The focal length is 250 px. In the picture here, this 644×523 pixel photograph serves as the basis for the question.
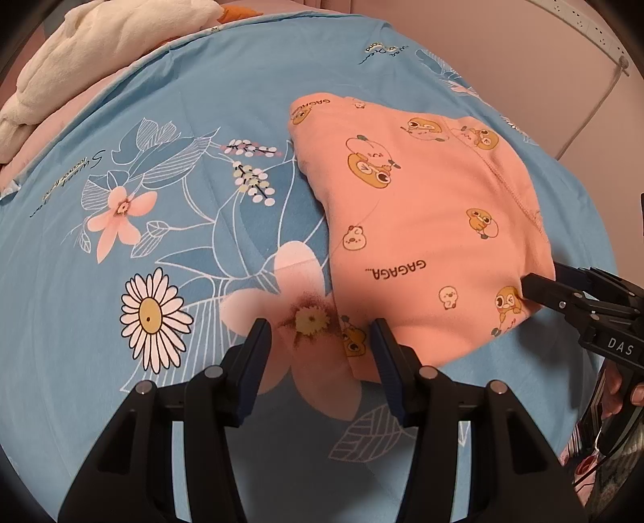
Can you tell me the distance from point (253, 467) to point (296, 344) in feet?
0.247

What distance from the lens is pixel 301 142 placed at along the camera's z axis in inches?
6.49

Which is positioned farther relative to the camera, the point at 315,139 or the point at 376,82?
the point at 376,82

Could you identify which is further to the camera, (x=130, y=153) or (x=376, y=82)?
(x=376, y=82)

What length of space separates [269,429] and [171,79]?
0.451 metres

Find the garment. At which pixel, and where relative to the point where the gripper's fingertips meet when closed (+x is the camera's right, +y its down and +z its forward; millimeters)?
(423, 225), offset (59, -56, 4)

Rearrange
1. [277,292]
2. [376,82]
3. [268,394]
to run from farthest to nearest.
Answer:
[376,82]
[277,292]
[268,394]

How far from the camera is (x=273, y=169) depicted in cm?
18.5

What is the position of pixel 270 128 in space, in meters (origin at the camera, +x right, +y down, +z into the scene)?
(-0.051, -0.132, 0.214)

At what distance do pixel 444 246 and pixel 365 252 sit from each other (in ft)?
0.161

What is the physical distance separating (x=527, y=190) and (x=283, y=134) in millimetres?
217

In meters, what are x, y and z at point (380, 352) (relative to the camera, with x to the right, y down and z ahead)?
(0.024, 0.037, 0.095)

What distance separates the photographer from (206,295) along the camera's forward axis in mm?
135

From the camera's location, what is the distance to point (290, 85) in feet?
0.860

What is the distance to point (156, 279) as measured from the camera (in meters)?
0.137

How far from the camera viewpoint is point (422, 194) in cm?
14.7

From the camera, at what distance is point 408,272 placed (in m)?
0.121

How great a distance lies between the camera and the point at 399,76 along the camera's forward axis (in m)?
0.300
